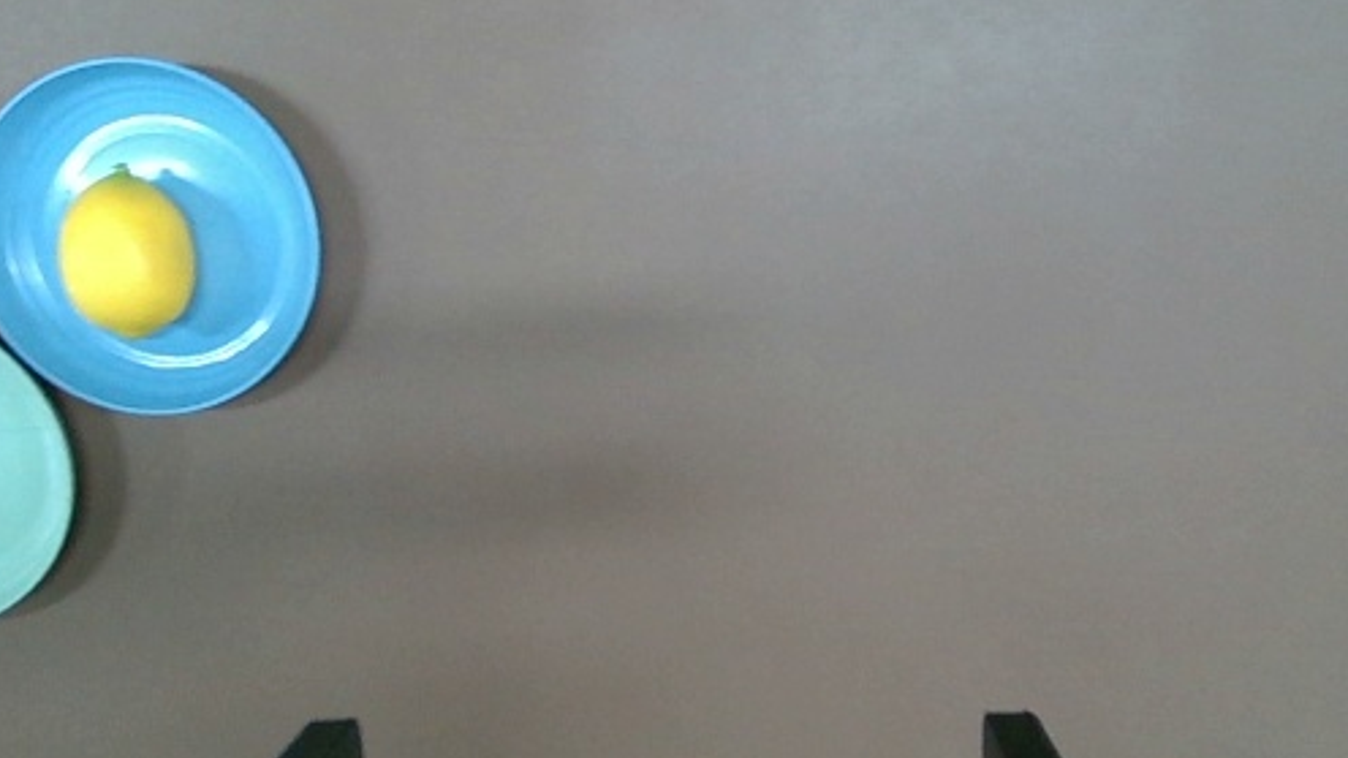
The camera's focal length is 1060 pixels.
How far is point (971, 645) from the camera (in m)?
0.635
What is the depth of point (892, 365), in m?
0.606
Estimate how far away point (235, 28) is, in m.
0.581
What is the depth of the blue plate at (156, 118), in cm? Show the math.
Actual size ≈ 19.9 cm
Edge pixels: (9, 104), (272, 367)
Size in pixels = √((272 - 9)² + (367 - 104)²) = 372 px
Distance = focal length × actual size / size in pixels = 1060 × 19.9 / 372 = 56.7 cm
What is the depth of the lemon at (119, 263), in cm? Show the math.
Actual size ≈ 7.4 cm
Edge pixels: (76, 307), (176, 207)
Size in pixels = √((176 - 76)² + (307 - 207)²) = 141 px
Distance = focal length × actual size / size in pixels = 1060 × 7.4 / 141 = 55.6 cm
